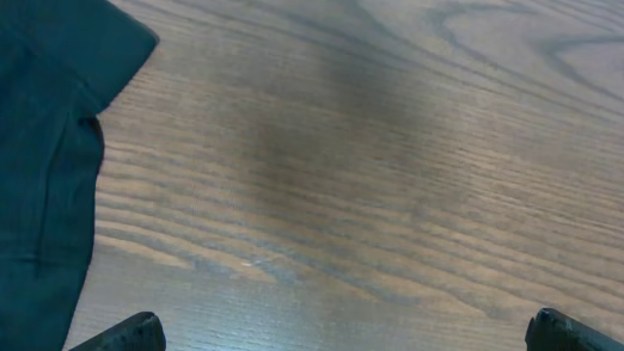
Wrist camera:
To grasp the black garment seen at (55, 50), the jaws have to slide left.
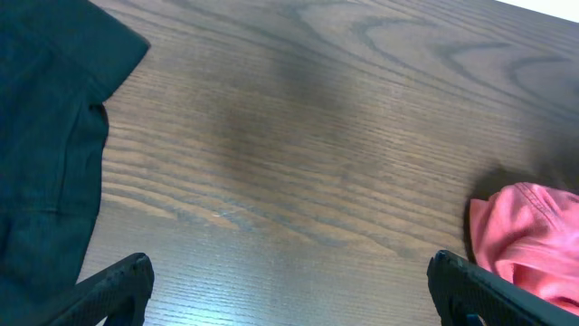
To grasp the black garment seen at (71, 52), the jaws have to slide left.
